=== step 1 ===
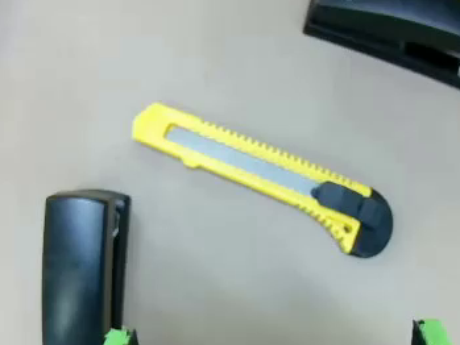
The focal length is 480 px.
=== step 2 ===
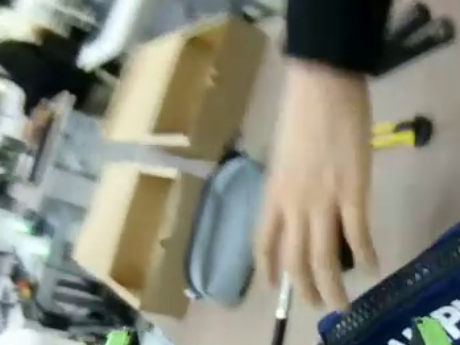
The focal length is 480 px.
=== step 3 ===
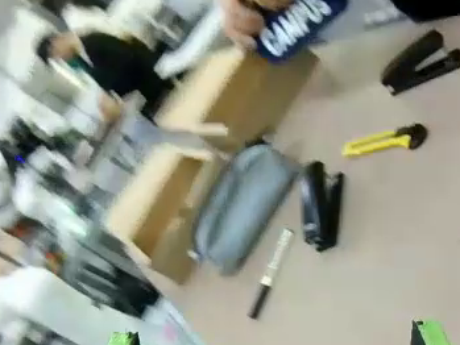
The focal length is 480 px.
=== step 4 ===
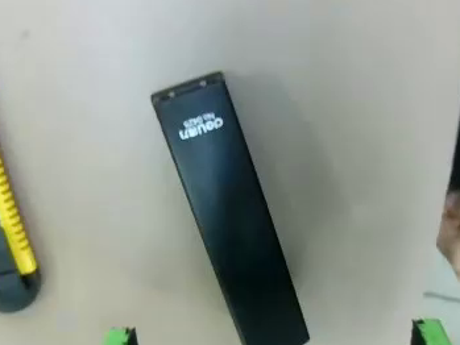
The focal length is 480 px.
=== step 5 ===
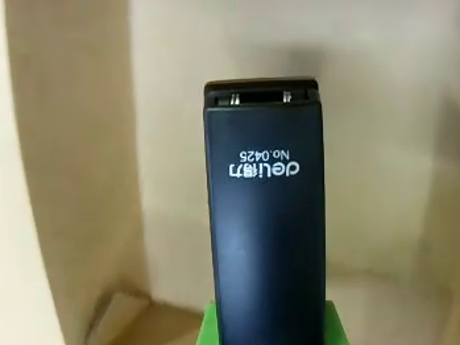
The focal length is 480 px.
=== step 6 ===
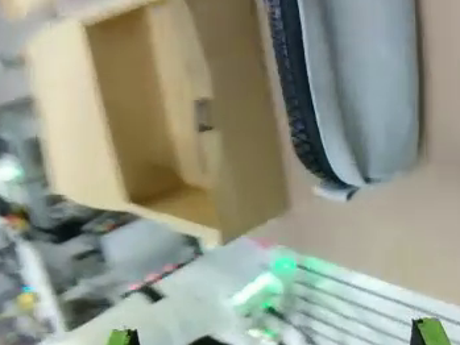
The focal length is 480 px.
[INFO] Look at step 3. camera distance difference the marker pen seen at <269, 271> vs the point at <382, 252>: 14.6 centimeters
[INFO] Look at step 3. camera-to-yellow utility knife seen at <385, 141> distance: 60.2 centimeters
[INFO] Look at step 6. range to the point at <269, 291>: 73.0 centimeters
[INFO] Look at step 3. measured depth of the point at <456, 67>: 56.9 centimeters
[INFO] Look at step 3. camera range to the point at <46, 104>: 593.9 centimeters
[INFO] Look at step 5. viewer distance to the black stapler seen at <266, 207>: 11.5 centimeters
